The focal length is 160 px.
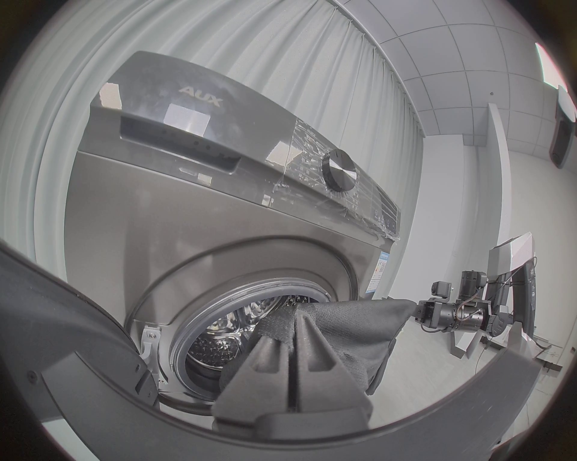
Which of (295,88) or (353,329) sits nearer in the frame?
(353,329)

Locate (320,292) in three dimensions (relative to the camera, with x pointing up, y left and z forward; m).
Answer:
(-0.110, -0.057, 0.259)

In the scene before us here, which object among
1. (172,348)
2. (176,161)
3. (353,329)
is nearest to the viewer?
(353,329)

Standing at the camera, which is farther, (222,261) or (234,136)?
(222,261)

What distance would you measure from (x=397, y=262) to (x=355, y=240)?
2.241m

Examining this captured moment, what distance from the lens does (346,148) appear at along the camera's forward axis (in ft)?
3.122

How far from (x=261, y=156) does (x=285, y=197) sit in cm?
5.3

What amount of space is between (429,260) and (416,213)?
729 mm

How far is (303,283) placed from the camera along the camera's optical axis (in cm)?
23.4

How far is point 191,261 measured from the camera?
148mm

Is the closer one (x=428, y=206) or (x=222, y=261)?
(x=222, y=261)

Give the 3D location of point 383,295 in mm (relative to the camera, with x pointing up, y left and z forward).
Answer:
(-958, -1387, 1957)

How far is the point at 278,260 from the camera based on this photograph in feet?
0.683

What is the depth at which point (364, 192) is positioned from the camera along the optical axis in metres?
0.256

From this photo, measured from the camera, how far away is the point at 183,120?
0.102 meters

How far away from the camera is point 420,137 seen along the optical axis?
73.41 inches

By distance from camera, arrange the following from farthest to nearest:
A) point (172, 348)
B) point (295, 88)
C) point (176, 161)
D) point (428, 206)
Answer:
point (428, 206), point (295, 88), point (172, 348), point (176, 161)

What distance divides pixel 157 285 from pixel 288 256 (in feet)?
0.540

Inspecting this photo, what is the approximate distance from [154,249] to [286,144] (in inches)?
6.95

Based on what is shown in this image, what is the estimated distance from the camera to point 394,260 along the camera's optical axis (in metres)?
1.841

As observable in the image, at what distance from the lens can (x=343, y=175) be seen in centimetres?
19.8

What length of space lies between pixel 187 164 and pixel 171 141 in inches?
1.06

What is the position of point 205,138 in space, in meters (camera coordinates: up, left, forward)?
(0.080, 0.073, 0.115)
